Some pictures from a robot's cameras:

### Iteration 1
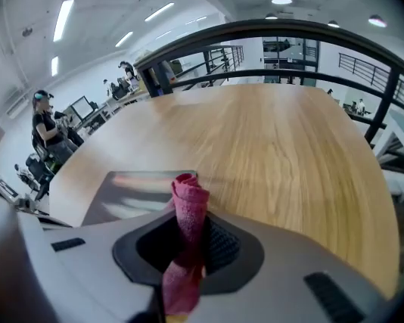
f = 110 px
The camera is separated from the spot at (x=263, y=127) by 22.1 centimetres.

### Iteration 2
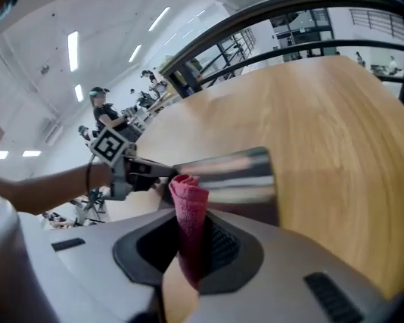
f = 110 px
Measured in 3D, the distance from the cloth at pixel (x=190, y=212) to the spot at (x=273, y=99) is 32.7 centimetres.
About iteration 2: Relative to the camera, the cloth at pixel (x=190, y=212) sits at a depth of 8.4 centimetres.
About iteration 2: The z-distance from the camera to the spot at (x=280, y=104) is 22.7 centimetres.
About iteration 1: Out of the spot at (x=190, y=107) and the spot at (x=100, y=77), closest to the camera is the spot at (x=190, y=107).
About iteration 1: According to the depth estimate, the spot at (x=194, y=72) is 133.8 centimetres from the camera.
